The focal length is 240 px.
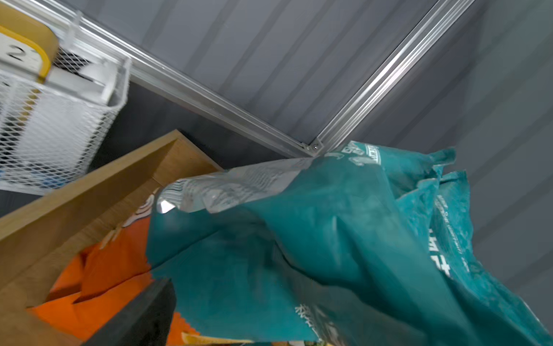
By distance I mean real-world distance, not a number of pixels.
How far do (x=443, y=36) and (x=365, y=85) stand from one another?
0.528 feet

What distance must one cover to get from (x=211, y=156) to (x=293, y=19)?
25.8 cm

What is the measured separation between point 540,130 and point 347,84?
29.2 centimetres

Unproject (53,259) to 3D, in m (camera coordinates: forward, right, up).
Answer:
(0.223, -0.192, -0.068)

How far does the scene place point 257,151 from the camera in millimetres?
490

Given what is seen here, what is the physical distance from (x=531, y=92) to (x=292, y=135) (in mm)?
381

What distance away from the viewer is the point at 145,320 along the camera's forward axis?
0.260 feet

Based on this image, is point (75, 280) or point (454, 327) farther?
point (75, 280)

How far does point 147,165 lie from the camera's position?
0.31 meters

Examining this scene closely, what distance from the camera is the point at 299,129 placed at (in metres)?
0.51

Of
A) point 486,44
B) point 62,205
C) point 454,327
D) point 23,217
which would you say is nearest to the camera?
point 454,327

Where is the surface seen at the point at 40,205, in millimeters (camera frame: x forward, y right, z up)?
(173, -159, -20)

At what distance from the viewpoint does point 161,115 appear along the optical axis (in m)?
0.37

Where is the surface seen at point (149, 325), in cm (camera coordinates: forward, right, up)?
(8.2, -4.0, -4.4)

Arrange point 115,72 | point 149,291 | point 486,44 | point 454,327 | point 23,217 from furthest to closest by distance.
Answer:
1. point 486,44
2. point 115,72
3. point 23,217
4. point 149,291
5. point 454,327

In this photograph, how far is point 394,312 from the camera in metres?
0.07

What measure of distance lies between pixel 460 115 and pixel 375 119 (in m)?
0.15

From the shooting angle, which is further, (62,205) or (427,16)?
(427,16)

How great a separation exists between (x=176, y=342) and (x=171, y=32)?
309mm

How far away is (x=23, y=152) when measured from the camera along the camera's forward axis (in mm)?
210

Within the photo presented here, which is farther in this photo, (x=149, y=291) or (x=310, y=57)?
(x=310, y=57)

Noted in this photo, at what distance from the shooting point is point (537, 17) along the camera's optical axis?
343 mm

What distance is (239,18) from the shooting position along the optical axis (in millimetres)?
320
